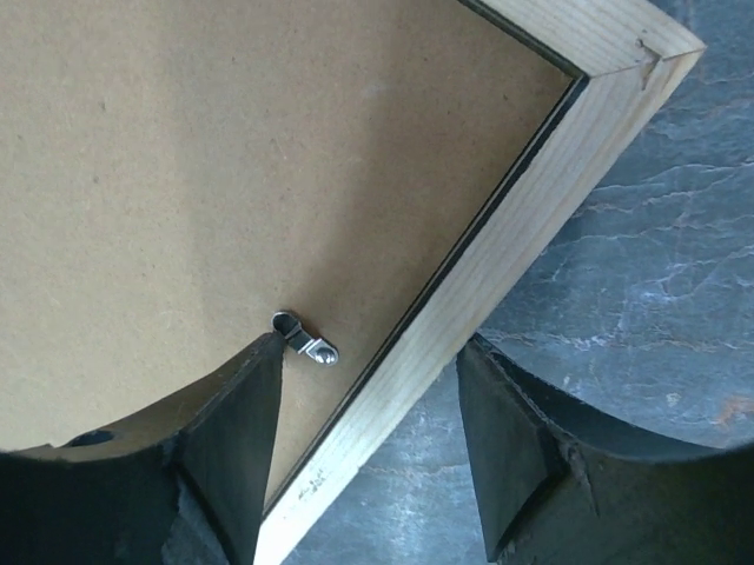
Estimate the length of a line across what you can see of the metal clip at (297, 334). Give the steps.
True size ≈ 2.3 cm
Edge pixels: (274, 316), (334, 364)
Apparent size = √((334 − 274)² + (364 − 316)²) = 77 px
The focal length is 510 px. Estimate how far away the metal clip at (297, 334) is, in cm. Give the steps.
Distance from the camera = focal length × true size ÷ apparent size = 510 × 2.3 ÷ 77 = 15.2 cm
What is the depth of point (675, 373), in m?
0.152
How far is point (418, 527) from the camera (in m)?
0.199
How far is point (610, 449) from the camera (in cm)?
6.5
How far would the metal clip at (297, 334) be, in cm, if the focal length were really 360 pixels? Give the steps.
Distance from the camera = focal length × true size ÷ apparent size = 360 × 2.3 ÷ 77 = 10.8 cm
